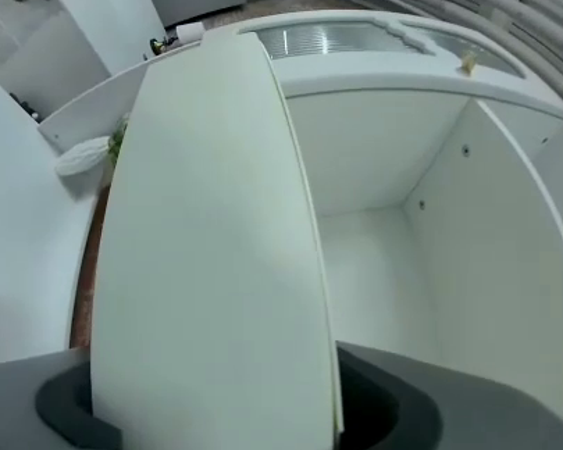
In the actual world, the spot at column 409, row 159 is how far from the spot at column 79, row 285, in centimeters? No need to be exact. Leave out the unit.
74
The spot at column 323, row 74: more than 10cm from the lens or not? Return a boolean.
True
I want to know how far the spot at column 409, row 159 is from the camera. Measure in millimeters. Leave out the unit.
284
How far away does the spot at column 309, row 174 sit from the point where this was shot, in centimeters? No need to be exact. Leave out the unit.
28
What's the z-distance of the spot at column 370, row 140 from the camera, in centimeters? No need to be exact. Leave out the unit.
25
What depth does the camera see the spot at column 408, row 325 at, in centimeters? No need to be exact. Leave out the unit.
31
